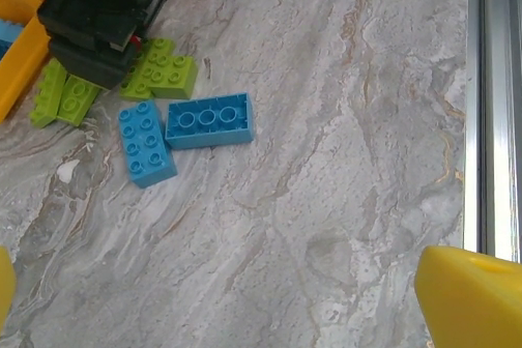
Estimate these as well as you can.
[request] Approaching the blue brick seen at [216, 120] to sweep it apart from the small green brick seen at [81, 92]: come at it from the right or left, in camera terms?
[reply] left
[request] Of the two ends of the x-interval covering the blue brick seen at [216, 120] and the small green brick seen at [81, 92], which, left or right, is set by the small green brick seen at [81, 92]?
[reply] left
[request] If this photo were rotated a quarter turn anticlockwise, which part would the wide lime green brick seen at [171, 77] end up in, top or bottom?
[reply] bottom
